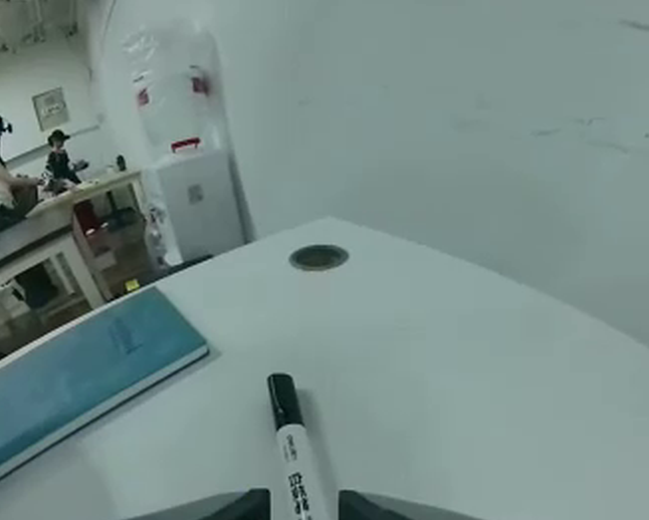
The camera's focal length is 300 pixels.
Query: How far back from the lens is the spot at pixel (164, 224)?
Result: From the viewpoint of this photo, the spot at pixel (164, 224) is 114.5 cm away.
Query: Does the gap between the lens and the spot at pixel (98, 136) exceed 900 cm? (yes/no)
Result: No.
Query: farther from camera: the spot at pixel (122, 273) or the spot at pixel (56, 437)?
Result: Of the two, the spot at pixel (122, 273) and the spot at pixel (56, 437), the farther is the spot at pixel (122, 273).
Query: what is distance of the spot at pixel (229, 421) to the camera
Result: Measured from the camera, the spot at pixel (229, 421) is 15.9 cm away.
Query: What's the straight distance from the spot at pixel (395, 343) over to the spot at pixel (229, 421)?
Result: The direct distance between the spot at pixel (395, 343) and the spot at pixel (229, 421) works out to 13.1 cm.
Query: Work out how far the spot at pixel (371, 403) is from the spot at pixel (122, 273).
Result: The distance separating the spot at pixel (371, 403) and the spot at pixel (122, 273) is roughly 287.0 cm.
